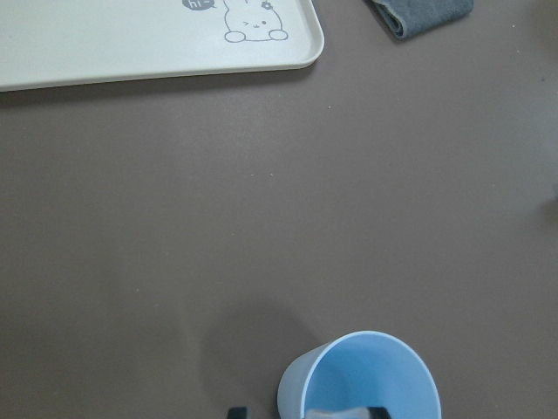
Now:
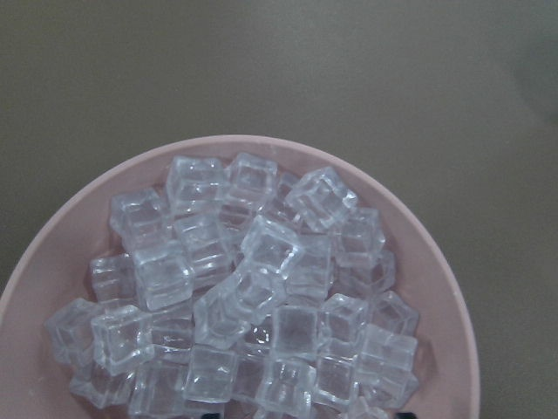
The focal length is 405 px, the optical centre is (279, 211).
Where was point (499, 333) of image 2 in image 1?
out of view
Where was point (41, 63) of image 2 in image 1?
out of view
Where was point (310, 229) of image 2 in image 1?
out of view
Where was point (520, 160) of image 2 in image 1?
out of view
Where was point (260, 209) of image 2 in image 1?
out of view
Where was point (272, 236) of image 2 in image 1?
out of view
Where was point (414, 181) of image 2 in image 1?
out of view
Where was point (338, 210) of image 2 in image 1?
out of view
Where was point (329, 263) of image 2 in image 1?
out of view
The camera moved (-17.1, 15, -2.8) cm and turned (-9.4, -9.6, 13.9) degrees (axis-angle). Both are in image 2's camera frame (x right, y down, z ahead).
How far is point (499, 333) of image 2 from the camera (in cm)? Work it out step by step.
In image 1: out of view, so can't triangulate
Depth by eye: about 26.9 cm
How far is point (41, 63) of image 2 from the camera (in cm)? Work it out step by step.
In image 1: out of view, so can't triangulate
Depth by eye: about 29.4 cm
